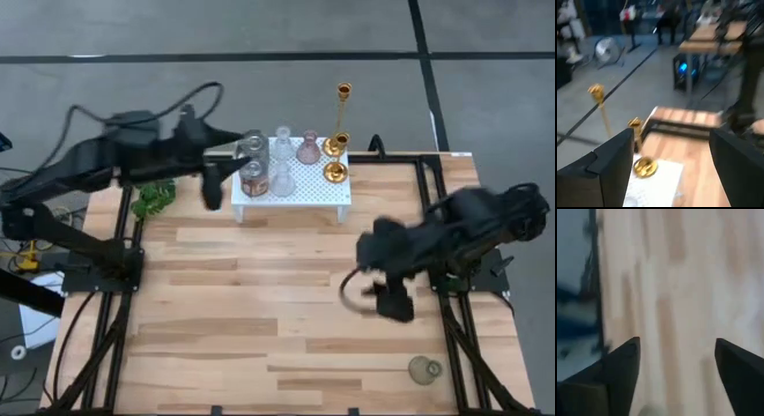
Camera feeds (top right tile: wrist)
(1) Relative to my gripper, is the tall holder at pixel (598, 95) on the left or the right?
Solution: left
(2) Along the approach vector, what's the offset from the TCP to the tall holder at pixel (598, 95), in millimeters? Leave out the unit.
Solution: 317
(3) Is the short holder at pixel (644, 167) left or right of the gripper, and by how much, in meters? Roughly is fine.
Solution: 0.04 to the left
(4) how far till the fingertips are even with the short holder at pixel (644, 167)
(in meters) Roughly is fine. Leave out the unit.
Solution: 0.33
